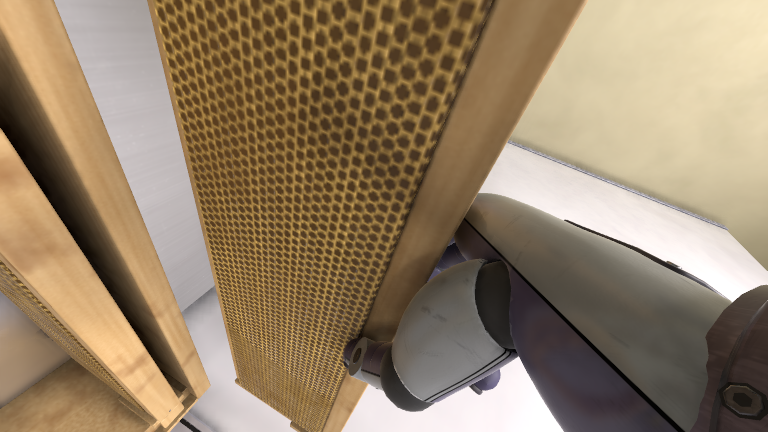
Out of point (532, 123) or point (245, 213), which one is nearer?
point (245, 213)

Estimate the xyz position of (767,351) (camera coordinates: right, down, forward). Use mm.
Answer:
(48, 17, 34)

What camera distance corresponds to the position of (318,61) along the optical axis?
0.276ft

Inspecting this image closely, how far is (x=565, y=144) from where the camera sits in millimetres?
1610

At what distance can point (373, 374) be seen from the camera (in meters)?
0.116

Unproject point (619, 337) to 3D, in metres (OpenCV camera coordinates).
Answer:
(0.040, 0.021, 0.047)

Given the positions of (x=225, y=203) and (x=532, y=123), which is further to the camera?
(x=532, y=123)

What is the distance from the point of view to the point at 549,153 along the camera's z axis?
5.469 ft

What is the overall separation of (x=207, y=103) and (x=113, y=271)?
186 millimetres

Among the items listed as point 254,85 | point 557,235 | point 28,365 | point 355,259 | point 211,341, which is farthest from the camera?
point 211,341

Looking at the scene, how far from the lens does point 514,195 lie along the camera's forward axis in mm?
1162

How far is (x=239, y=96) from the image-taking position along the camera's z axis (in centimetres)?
10.3

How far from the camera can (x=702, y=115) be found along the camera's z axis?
1.323 meters

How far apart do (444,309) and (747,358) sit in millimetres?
55

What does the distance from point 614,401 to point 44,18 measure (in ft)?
0.698

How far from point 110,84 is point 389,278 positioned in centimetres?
32.9

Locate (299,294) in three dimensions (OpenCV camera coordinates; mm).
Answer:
(-49, 46, 162)

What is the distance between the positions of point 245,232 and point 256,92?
80 mm

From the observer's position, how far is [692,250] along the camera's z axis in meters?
1.177

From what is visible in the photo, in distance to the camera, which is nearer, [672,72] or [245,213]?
[245,213]

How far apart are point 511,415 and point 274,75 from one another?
638 mm

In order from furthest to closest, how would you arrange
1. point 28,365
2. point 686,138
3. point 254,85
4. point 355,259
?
point 686,138
point 28,365
point 355,259
point 254,85

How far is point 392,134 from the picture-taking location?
8.7 cm
